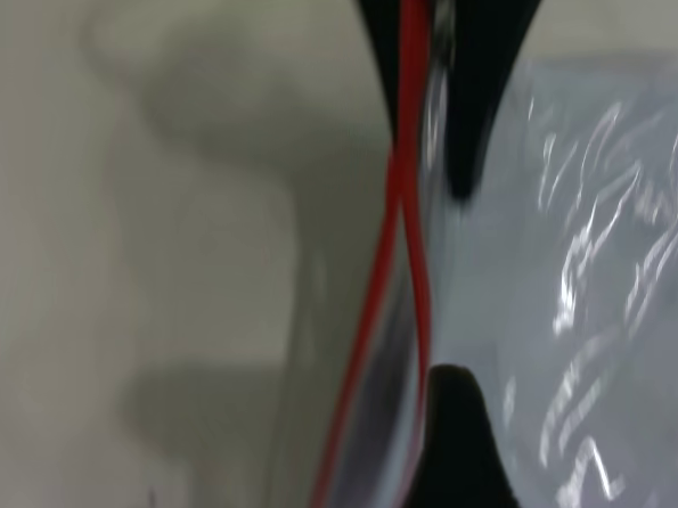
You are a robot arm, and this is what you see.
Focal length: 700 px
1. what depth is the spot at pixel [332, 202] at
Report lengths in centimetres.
Around 29.9cm.
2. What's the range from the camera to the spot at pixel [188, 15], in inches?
12.1in from the camera.
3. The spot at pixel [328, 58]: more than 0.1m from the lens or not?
yes
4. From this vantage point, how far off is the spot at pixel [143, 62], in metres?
About 0.301m from the camera.
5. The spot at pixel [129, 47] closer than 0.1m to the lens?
no
